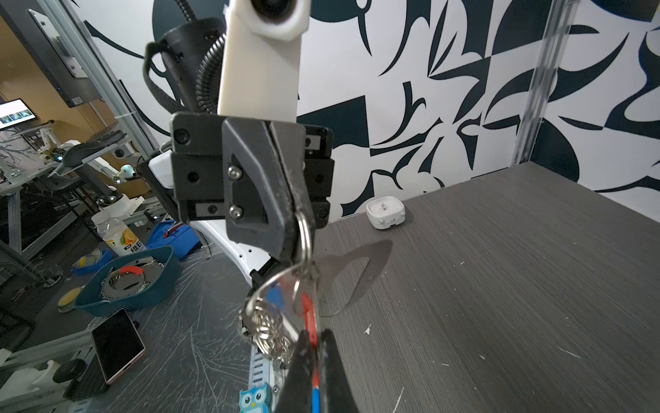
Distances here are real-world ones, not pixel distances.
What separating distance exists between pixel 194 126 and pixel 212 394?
0.47m

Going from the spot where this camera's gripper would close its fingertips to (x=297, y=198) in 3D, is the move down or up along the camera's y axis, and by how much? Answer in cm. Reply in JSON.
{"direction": "up", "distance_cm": 5.4}

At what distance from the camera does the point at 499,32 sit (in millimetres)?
555

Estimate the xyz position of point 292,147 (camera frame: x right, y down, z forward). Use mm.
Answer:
(-11, -28, 114)

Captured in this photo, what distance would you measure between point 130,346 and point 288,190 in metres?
0.63

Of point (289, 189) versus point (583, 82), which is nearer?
point (289, 189)

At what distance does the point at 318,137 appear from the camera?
0.540 feet

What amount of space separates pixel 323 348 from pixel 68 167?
76.0cm

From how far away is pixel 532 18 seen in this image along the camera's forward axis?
0.55 m

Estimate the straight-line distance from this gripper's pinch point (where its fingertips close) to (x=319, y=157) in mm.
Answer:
114

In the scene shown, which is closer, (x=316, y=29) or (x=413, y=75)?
(x=316, y=29)

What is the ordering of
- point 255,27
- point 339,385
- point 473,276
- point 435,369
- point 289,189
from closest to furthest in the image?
1. point 339,385
2. point 289,189
3. point 255,27
4. point 435,369
5. point 473,276

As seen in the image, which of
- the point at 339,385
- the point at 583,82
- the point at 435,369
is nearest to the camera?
the point at 339,385

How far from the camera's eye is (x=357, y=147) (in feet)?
2.17

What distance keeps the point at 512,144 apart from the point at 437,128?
276 mm

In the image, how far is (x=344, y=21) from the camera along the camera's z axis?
1.649 ft

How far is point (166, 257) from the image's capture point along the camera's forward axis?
0.68 meters

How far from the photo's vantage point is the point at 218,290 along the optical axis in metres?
0.59

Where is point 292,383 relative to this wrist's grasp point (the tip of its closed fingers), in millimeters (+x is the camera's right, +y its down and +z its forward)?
(-5, -5, -30)

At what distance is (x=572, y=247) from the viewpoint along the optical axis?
45.9 cm

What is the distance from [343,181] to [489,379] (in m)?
0.52

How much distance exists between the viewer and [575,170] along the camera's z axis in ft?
1.98

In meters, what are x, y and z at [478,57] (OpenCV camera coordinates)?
(0.411, -0.356, 0.579)

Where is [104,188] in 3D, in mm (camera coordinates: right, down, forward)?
(-901, -87, 992)

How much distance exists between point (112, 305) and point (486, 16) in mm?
1111

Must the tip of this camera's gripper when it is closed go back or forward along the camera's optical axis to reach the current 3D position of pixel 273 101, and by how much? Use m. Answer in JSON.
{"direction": "forward", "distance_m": 0.046}
